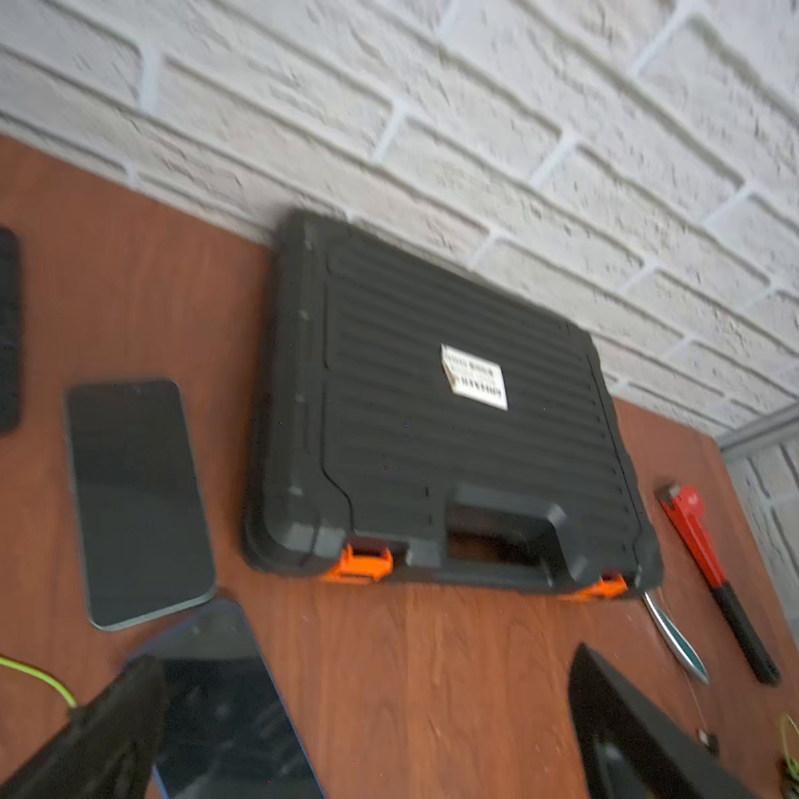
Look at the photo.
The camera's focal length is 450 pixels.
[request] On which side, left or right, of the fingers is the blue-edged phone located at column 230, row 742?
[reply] Relative to the end effector, the blue-edged phone located at column 230, row 742 falls on the left.
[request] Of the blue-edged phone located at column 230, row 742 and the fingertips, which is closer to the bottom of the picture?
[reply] The blue-edged phone located at column 230, row 742 is nearer the bottom of the picture than the fingertips.
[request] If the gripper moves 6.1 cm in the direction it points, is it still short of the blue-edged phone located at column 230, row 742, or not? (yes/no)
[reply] yes
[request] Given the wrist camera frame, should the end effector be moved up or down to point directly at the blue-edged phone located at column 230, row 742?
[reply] To line up on the blue-edged phone located at column 230, row 742, the camera view shows the gripper should go down.
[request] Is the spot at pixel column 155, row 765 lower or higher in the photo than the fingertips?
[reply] The spot at pixel column 155, row 765 is lower in the photo.
